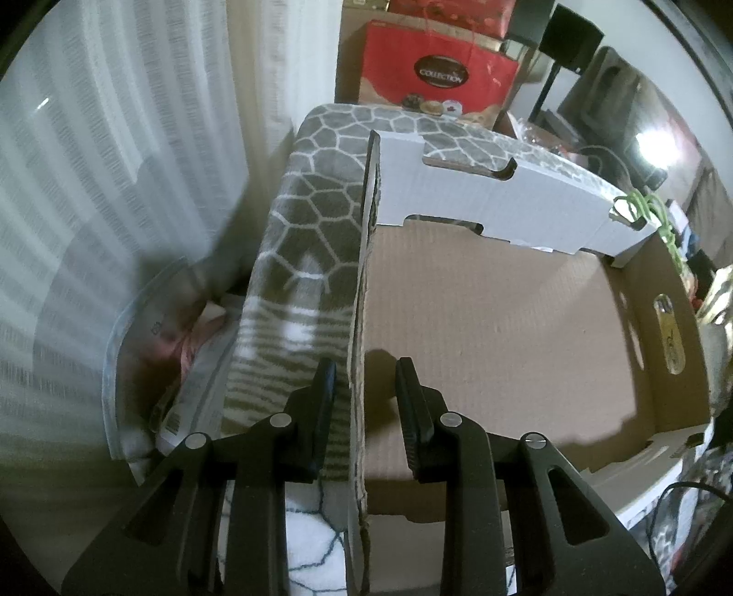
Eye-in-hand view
The depth of the spot at pixel (152, 310) exceeds that of the spot at pixel (288, 303) by 0.177 m.
In camera coordinates, the spot at pixel (571, 262) has a depth of 0.177 m.
The spot at pixel (593, 225) sits 0.149 m from the camera.
Between the spot at pixel (242, 224) and the spot at pixel (152, 310), the distance is 0.192 m.
Ranking the spot at pixel (368, 64) and the spot at pixel (287, 319) by depth, the farther comes out as the spot at pixel (368, 64).
